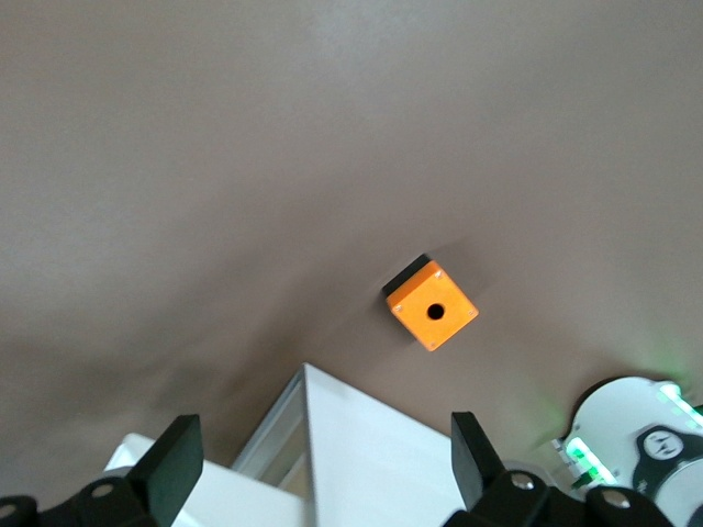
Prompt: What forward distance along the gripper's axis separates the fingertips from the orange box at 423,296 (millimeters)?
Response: Close to 316 mm.

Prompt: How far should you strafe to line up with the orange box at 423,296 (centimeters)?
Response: Just about 9.2 cm right.

